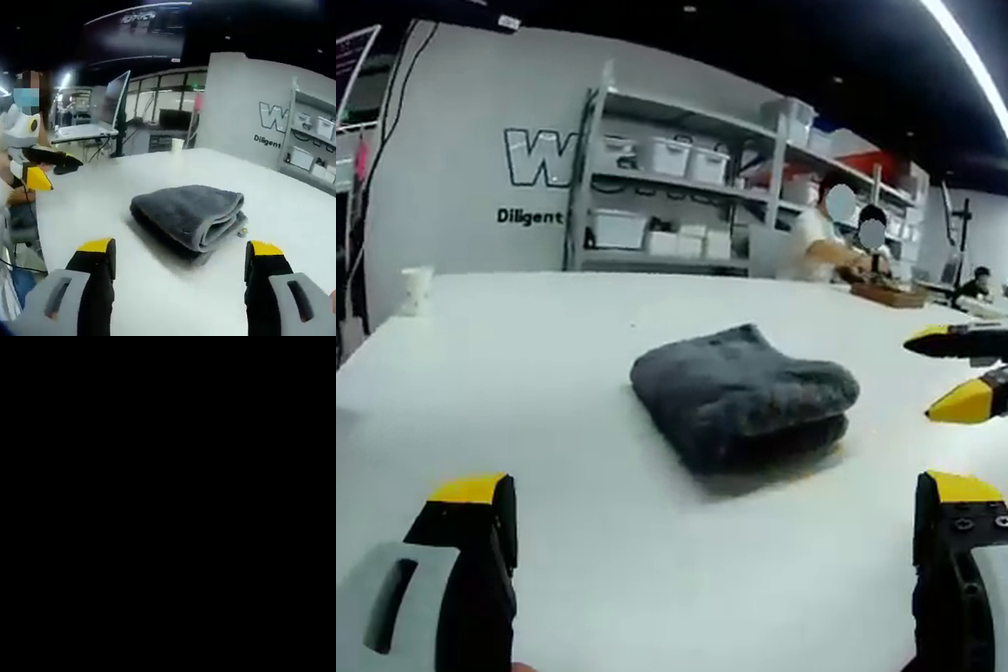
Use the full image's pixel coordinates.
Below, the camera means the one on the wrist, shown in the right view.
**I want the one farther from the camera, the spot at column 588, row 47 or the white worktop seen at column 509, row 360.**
spot at column 588, row 47

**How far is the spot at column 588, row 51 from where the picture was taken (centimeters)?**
211.1

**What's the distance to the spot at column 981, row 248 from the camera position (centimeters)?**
414.8

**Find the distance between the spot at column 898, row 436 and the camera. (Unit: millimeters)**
319

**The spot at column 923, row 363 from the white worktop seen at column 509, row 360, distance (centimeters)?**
73.2

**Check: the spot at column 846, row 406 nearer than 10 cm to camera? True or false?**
False.

